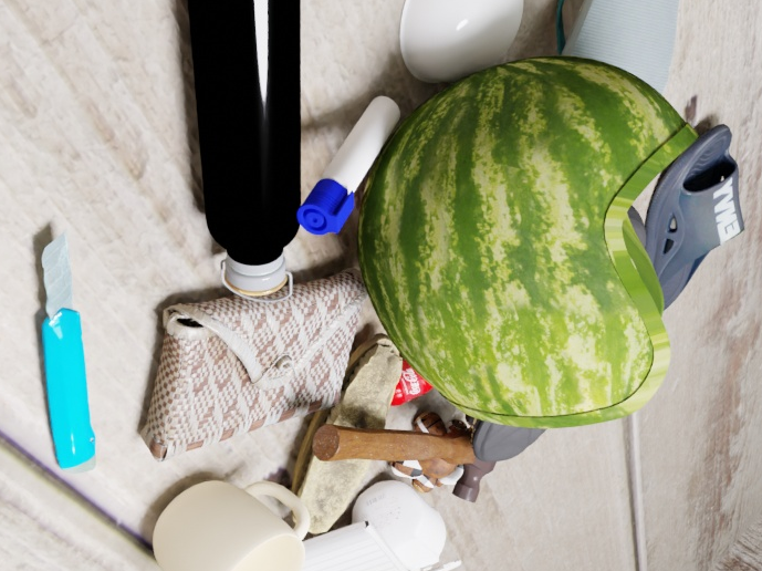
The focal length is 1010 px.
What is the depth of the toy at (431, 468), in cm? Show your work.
Endpoints: (460, 419), (423, 493)
Real size ≈ 8.7 cm
Size in the image = √((460 - 423)² + (493 - 419)²) = 83 px
Distance from the camera = focal length · real size / size in the image = 1010 · 8.7 / 83 = 105.9 cm
